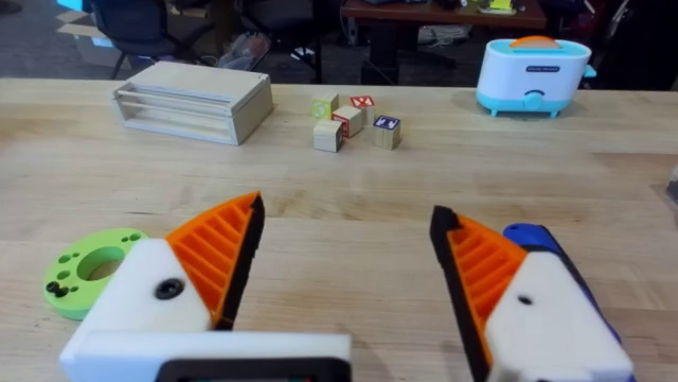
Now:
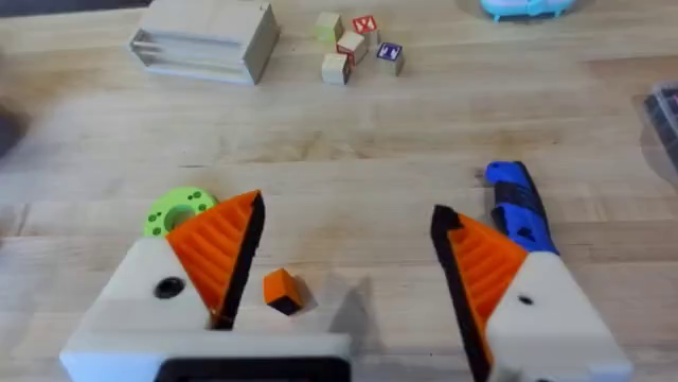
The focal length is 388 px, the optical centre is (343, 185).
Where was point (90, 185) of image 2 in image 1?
[4, 223]
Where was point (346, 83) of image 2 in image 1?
[339, 151]
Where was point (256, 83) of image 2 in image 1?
[240, 144]
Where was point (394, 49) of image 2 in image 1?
[392, 121]
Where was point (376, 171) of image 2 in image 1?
[366, 234]
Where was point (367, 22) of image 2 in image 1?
[364, 100]
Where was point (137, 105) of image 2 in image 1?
[100, 152]
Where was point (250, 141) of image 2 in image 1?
[219, 194]
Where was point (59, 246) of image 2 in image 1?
out of view
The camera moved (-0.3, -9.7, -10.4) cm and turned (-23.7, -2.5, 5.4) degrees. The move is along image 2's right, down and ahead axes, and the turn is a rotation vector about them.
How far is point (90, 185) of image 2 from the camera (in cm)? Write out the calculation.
Match in image 1: (4, 223)
Lens distortion: small
Without the rotation = (4, 223) rotated by (23.7, 2.5, -5.4) degrees = (21, 92)
Disparity in y = 92 - 185 = -93 px
Pixels from centre = 92 - 185 = -93 px
Depth = (focal length · move down - pixels from centre · move ahead) / disparity = (388 · (-9.7) - (-93) · (-10.4)) / (-93) = (-3763.6 - 967.2) / (-93) = -4730.8 / (-93) = 50.9 cm
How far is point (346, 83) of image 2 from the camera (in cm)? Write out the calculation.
Match in image 1: (339, 151)
Lens distortion: small
Without the rotation = (339, 151) rotated by (23.7, 2.5, -5.4) degrees = (345, -28)
Disparity in y = -28 - 83 = -111 px
Pixels from centre = -28 - 185 = -213 px
Depth = (focal length · move down - pixels from centre · move ahead) / disparity = (388 · (-9.7) - (-213) · (-10.4)) / (-111) = (-3763.6 - 2215.2) / (-111) = -5978.8 / (-111) = 53.9 cm
